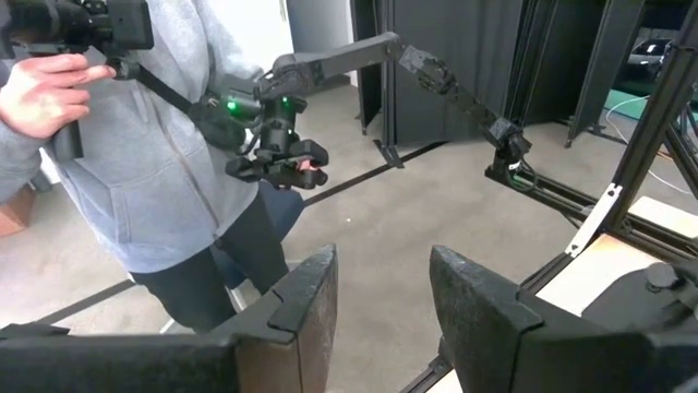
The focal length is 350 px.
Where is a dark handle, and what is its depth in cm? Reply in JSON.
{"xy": [67, 140], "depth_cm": 41.3}
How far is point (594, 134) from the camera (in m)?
2.633
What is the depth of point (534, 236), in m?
1.863
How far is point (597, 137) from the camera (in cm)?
260.4
